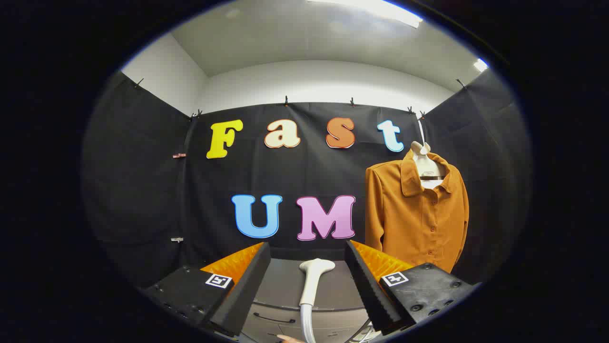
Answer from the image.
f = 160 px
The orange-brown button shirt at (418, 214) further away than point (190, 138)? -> no
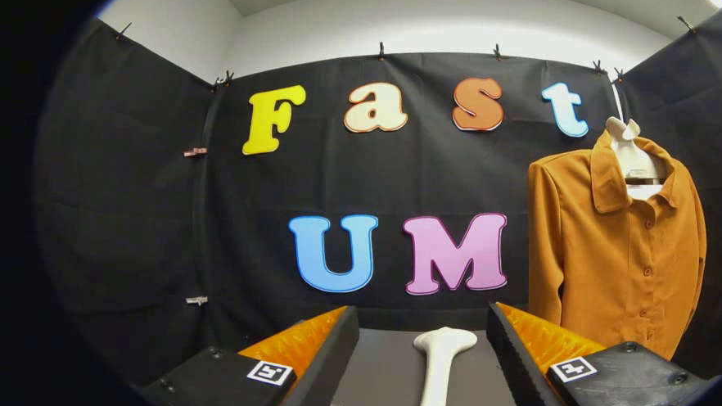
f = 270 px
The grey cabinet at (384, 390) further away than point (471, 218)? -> no
